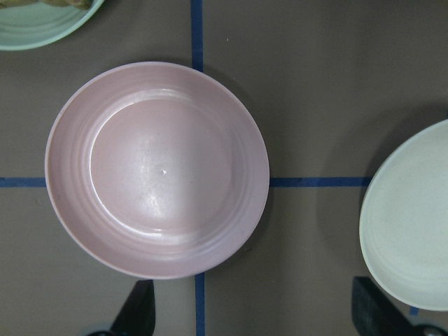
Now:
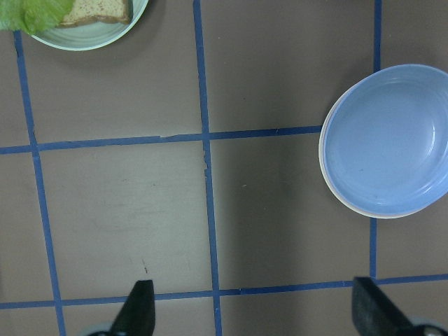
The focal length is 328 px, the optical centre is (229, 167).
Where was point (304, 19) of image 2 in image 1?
[358, 20]
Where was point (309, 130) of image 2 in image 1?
[343, 179]
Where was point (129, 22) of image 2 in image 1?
[88, 8]
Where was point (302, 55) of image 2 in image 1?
[347, 75]
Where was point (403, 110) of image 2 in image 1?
out of view
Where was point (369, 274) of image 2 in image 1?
out of view
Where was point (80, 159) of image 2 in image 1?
[21, 199]
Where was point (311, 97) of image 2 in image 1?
[353, 135]
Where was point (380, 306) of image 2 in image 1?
on the gripper
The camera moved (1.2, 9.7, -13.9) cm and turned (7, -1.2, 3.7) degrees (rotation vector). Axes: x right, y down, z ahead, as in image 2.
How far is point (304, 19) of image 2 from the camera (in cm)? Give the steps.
In image 1: (358, 20)
Lens distortion: small
Without the rotation = (358, 20) rotated by (-7, 1.2, -3.7) degrees = (352, 57)
Shift in x = 352 − 304 = 48 px
Pixels from centre = 352 − 229 = 123 px
Depth = (focal length × move right − pixels from centre × move ahead) ÷ shift = (328 × 1.2 − 123 × (-13.9)) ÷ 48 = (393.6 − (-1709.7)) ÷ 48 = 2103.3 ÷ 48 = 43.8 cm
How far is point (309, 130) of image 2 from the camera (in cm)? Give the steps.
In image 1: (343, 179)
Lens distortion: small
Without the rotation = (343, 179) rotated by (-7, 1.2, -3.7) degrees = (354, 212)
Shift in y = 212 − 130 = 82 px
Pixels from centre = 212 − 167 = 45 px
Depth = (focal length × move down − pixels from centre × move ahead) ÷ shift = (328 × 9.7 − 45 × (-13.9)) ÷ 82 = (3181.6 − (-625.5)) ÷ 82 = 3807.1 ÷ 82 = 46.4 cm
